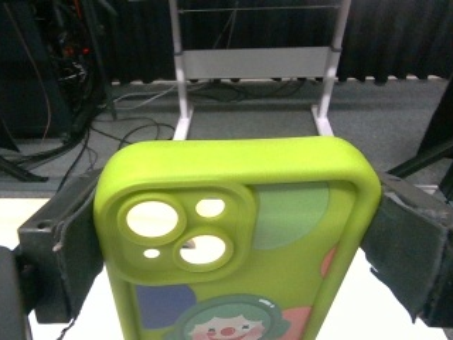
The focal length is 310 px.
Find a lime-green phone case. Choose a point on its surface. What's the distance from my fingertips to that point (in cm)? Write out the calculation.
Where the fingertips would meet: at (226, 192), depth: about 11.2 cm
Lime-green phone case: at (232, 218), depth: about 7.8 cm
Ahead = object depth - fingertip depth = 7.8 - 11.2 = -3.4 cm
Right of the fingertips: about -0.1 cm
Down from the fingertips: about 0.4 cm
Straight-line distance = sqrt(ahead^2 + right^2 + down^2) = sqrt((-3.4)^2 + (-0.1)^2 + 0.4^2) = 3.4 cm
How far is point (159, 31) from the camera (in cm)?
191.8
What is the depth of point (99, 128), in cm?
175.7
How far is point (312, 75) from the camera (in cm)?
155.2
